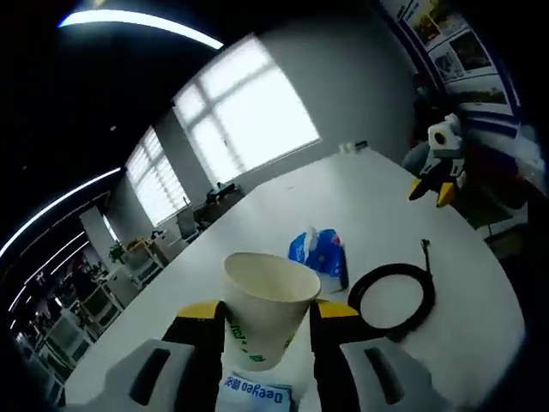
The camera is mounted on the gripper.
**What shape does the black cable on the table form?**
Ring

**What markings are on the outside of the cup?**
The cup has green printed markings on its side.

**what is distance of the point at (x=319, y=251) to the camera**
0.32 m

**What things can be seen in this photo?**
There is a paper cup held in a gripper, a blue packet, a black cable, a white table, windows, chairs and another robot gripper.

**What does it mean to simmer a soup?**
Cooking it just below boiling

